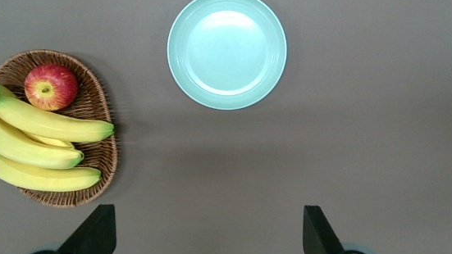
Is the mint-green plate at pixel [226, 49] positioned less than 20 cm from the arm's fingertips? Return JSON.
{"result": false}
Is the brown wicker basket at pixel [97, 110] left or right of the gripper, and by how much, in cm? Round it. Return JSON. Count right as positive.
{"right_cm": -22}
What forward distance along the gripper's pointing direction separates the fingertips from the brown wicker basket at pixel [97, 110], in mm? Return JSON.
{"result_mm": 382}
